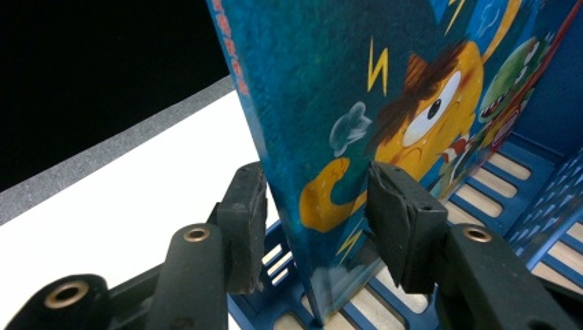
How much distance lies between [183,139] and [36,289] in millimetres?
163

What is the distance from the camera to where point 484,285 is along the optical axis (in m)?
0.050

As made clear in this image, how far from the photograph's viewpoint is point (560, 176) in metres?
0.196

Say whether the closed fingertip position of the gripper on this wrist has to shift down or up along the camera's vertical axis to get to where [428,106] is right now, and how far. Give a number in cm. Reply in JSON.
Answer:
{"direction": "up", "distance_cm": 2.8}

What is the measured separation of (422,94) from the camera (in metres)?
0.098

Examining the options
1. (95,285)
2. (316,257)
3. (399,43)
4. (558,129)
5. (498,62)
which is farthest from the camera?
(558,129)

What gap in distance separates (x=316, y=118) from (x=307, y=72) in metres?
0.011

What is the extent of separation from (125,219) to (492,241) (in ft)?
0.858

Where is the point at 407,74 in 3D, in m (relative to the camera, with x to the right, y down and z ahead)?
(0.035, -0.027, 0.090)

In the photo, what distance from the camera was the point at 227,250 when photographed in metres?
0.070

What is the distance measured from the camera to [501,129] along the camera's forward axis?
0.711 ft

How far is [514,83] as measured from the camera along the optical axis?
0.569 feet

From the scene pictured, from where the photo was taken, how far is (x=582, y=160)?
0.181 meters

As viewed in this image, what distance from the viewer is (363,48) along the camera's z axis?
6.0 centimetres

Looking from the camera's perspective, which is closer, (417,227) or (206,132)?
(417,227)

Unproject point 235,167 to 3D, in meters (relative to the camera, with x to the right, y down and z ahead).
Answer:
(-0.050, 0.002, 0.273)

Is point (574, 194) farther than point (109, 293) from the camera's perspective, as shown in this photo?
Yes

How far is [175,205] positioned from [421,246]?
224 mm

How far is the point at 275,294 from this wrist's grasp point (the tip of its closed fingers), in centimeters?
11.5

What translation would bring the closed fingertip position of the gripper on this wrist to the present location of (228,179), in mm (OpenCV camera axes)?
(-64, 7, 153)

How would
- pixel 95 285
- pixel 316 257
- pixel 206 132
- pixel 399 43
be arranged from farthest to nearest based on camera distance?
pixel 206 132 → pixel 316 257 → pixel 399 43 → pixel 95 285

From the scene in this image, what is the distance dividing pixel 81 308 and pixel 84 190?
0.886 feet

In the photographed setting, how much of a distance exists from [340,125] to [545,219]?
138 mm

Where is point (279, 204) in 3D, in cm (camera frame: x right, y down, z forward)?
(-0.3, 1.0, 7.7)

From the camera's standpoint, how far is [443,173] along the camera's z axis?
176mm

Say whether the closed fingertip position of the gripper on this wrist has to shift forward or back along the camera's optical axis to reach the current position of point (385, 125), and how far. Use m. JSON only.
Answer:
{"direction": "back", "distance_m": 0.029}
